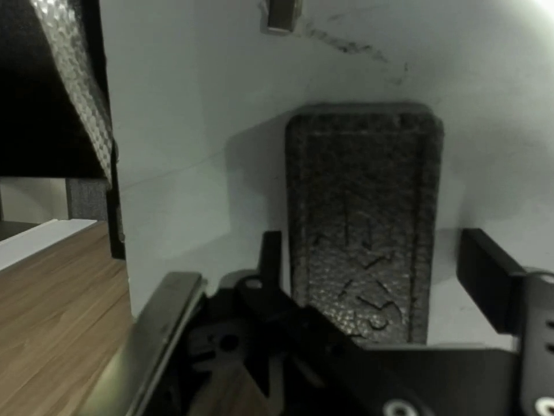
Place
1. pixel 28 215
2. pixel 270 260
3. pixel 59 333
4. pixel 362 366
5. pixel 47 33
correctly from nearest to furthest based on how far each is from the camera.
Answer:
pixel 362 366
pixel 270 260
pixel 47 33
pixel 59 333
pixel 28 215

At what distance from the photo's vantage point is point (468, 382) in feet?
0.28

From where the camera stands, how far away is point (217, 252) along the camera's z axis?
0.611ft

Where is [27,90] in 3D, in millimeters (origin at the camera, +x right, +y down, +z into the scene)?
(-134, -63, 237)

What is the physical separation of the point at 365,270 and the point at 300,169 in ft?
0.15

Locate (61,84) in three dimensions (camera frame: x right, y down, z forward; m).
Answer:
(-0.112, -0.065, 0.228)

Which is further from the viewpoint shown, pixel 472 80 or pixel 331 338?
pixel 472 80

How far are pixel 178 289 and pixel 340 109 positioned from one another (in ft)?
0.28

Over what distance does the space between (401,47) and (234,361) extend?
12.0 centimetres

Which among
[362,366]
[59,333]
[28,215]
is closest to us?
[362,366]

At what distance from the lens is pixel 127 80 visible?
175 mm

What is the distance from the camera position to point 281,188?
6.83 inches

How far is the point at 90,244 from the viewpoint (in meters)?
1.08

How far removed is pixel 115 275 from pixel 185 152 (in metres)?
0.81

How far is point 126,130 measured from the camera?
0.593ft

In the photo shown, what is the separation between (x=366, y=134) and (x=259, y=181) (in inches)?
2.00

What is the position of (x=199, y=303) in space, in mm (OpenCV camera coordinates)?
(-20, 24, 110)

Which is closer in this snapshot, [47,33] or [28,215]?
[47,33]

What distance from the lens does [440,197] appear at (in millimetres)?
162

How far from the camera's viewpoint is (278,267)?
130 mm

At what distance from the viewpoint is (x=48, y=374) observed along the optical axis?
1.994 ft

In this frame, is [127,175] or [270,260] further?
[127,175]

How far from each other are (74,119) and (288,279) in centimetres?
14.6
